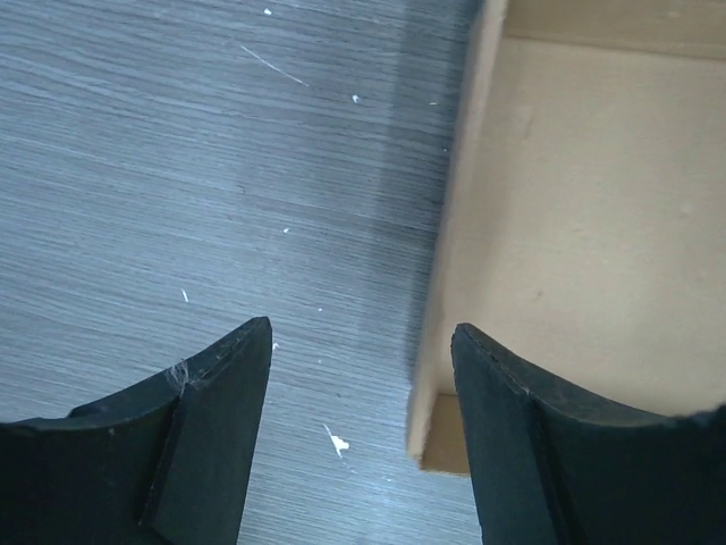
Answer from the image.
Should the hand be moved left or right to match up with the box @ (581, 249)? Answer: right
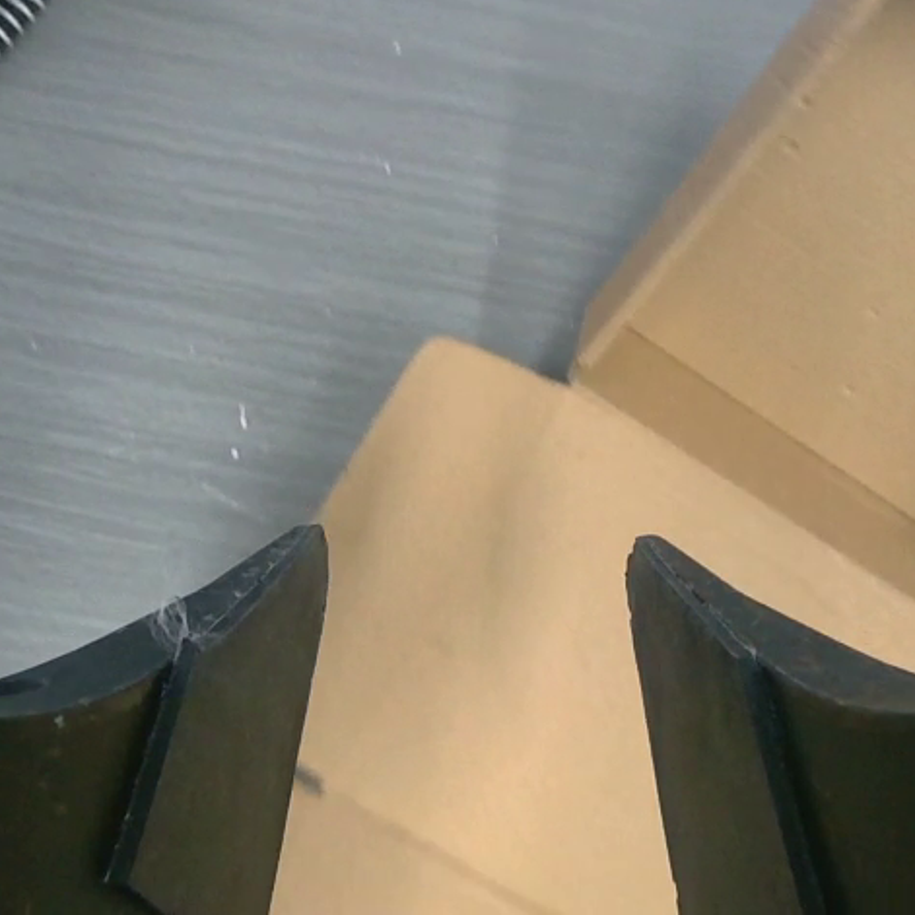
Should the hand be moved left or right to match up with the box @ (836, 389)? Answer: right
